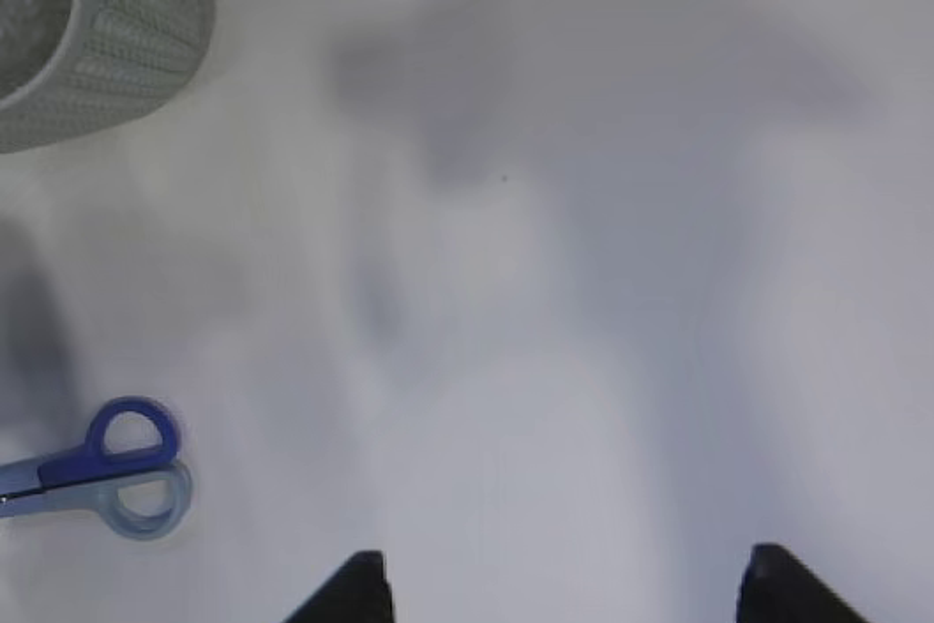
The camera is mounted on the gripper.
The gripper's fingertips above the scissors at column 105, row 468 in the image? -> no
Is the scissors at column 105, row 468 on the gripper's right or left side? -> left
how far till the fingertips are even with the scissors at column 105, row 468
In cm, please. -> roughly 18.6 centimeters
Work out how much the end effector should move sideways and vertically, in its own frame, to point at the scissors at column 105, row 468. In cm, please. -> left by 16.5 centimeters, down by 8.6 centimeters
